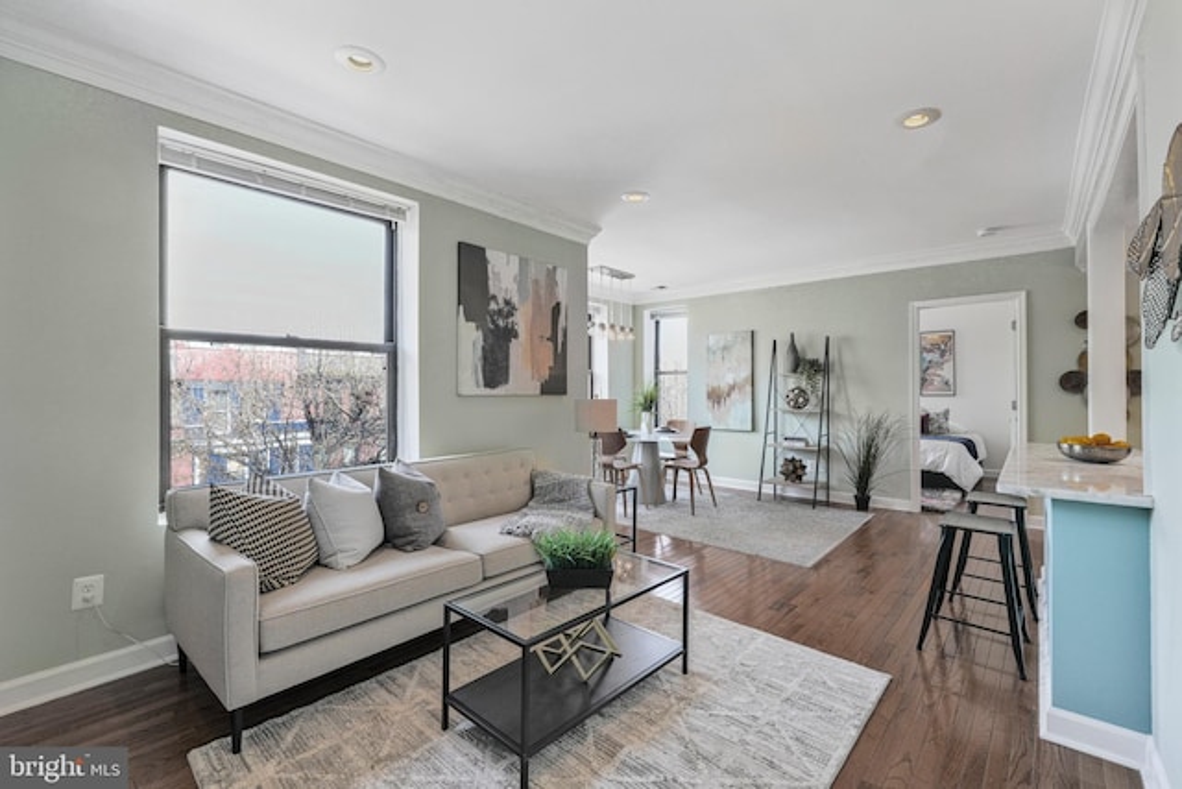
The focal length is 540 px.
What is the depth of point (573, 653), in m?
2.199
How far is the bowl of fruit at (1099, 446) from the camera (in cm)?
253.9
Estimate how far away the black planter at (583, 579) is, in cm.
220.1
